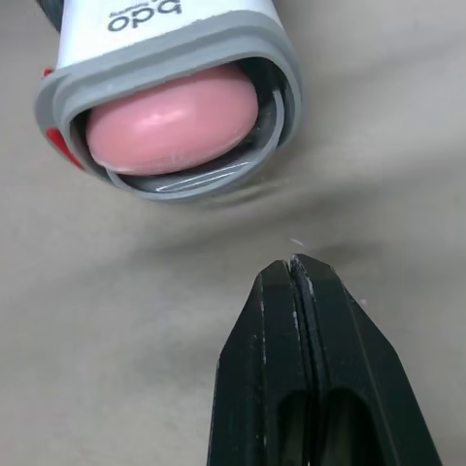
Query: I'd like to know the width of the pink soap bar.
1. 38 millimeters
2. 22 millimeters
Result: 2.
Query: Okay, and how long is the pink soap bar?
1. 27 millimeters
2. 48 millimeters
3. 85 millimeters
Result: 2.
Query: Length of the straight line joining the pink soap bar and the case? (Unit: mm)
Result: 15 millimeters
